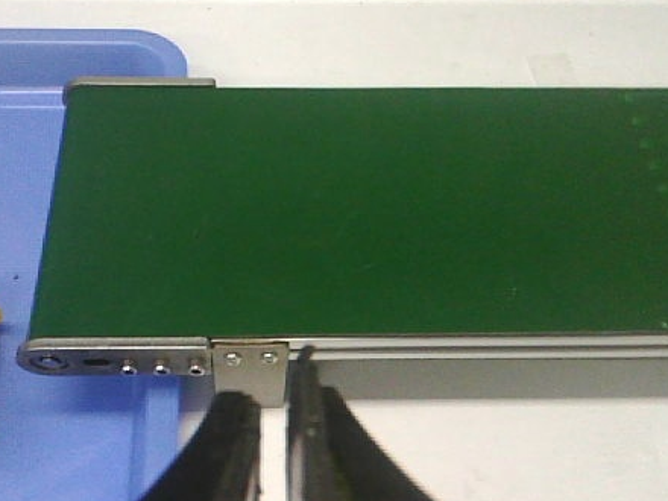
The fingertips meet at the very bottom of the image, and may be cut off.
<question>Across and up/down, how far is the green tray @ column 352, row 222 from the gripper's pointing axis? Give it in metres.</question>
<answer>You'd move 0.040 m right and 0.029 m down.</answer>
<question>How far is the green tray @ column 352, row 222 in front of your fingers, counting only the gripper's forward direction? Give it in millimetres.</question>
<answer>It's 233 mm.</answer>
